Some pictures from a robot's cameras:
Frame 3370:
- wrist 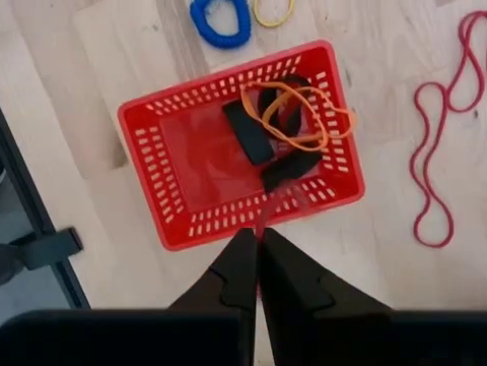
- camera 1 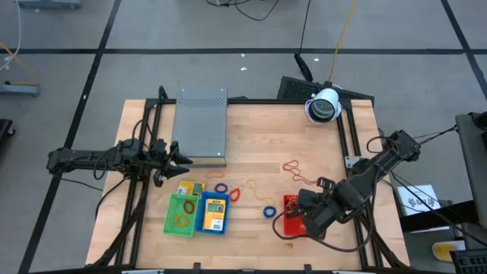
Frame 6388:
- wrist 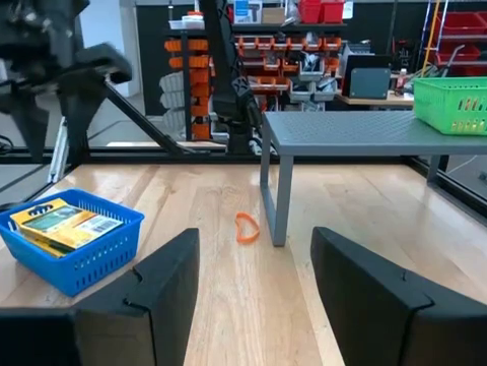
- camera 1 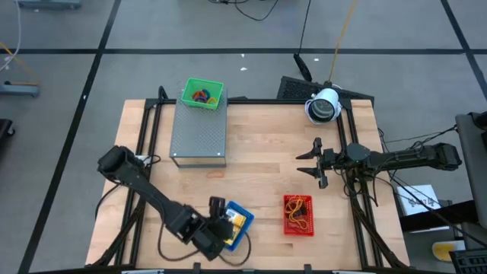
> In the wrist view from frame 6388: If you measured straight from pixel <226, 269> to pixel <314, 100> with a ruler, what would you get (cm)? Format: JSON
{"estimate_cm": 197.3}
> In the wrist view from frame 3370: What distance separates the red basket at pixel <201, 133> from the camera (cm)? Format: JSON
{"estimate_cm": 28.4}
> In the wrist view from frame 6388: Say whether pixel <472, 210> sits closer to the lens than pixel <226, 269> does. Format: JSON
{"estimate": false}
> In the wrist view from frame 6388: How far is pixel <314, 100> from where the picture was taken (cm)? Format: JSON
{"estimate_cm": 217.9}
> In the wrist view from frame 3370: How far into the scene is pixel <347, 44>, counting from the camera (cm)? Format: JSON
{"estimate_cm": 27.7}
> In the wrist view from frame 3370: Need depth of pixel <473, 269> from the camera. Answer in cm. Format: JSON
{"estimate_cm": 31.5}
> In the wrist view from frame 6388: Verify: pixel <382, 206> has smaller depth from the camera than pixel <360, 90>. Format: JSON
{"estimate": true}
